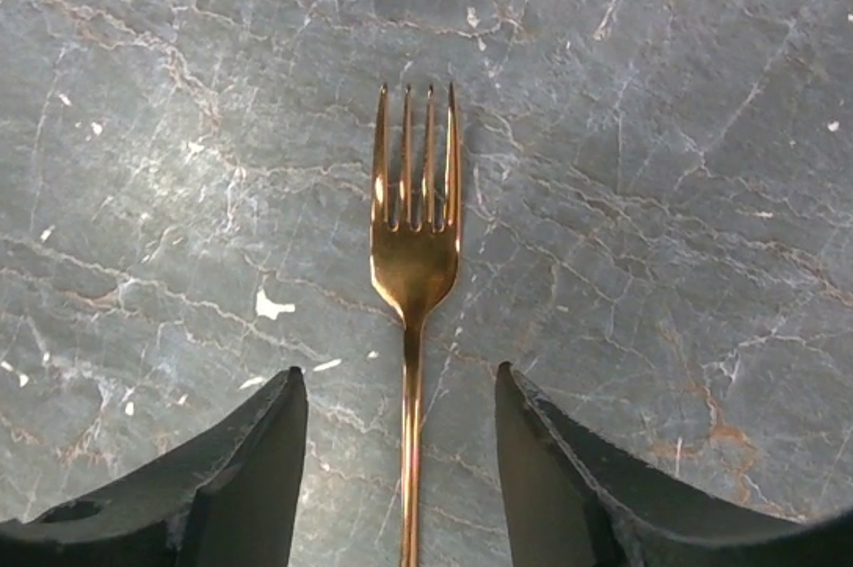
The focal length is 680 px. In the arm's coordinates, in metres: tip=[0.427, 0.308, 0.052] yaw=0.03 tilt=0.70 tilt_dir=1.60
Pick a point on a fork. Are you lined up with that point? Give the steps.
Fork: at (413, 227)
Spot straight below the gripper: (401, 342)
Error right in the image ≈ 0.003 m
Error up in the image ≈ 0.031 m
Image right, in the arm's axes = (cos(yaw), sin(yaw)) = (cos(0.03), sin(0.03)) = (1.000, 0.030)
Image up, in the arm's axes = (-sin(yaw), cos(yaw)) = (-0.030, 1.000)
Move = error right * image right + error up * image up = 0.003 * (1.000, 0.030) + 0.031 * (-0.030, 1.000) = (0.002, 0.031) m
New position = tip + move = (0.427, 0.308) + (0.002, 0.031) = (0.429, 0.339) m
Length of the move = sqrt(0.002^2 + 0.031^2) = 0.031 m
Lined up (within 0.02 m)? 0.031 >= 0.02, so no
